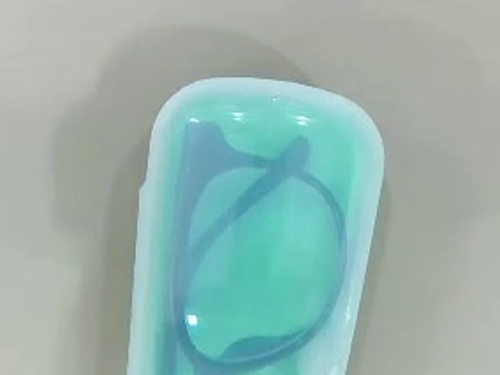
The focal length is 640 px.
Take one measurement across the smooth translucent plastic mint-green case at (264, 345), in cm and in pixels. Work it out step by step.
Actual span ≈ 6.2 cm
Endpoints: (132, 322), (347, 360)
Span in the image = √((347 - 132)² + (360 - 322)²) = 218 px
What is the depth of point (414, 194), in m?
0.19
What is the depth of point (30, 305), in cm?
19.3
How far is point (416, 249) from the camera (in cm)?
19.6
